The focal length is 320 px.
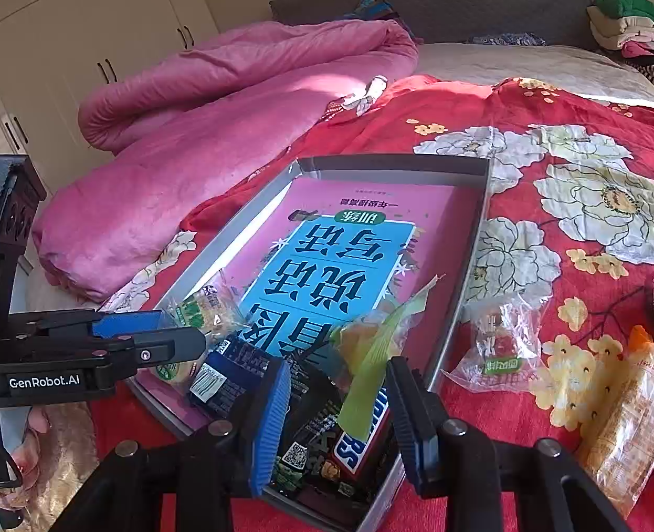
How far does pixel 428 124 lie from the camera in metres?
0.420

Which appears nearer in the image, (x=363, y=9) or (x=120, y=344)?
(x=120, y=344)

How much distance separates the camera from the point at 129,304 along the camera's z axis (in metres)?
0.335

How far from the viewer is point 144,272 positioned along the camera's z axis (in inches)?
15.53

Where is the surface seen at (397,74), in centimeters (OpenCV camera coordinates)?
(17.6, -49.8, 71.5)

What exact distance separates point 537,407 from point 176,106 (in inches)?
34.93

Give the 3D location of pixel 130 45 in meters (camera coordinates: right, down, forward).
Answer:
(-1.486, -1.669, 1.653)

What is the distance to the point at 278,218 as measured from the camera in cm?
34.0

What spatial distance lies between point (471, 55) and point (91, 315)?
1340 millimetres

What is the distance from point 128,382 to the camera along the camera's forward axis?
20.3cm

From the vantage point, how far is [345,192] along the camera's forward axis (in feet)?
1.098

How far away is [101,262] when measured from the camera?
0.344 m

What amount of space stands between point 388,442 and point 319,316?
0.111 meters

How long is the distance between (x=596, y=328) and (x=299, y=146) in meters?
0.437

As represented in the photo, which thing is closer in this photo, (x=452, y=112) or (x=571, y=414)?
(x=571, y=414)

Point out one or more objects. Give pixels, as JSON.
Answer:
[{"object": "orange pack", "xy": [622, 409]}, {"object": "green-wrapped candy", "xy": [376, 341]}, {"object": "grey tray", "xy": [446, 300]}, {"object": "clear pack", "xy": [502, 341]}]

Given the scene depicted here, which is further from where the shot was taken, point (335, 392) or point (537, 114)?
point (537, 114)

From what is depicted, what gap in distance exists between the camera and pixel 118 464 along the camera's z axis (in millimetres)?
55
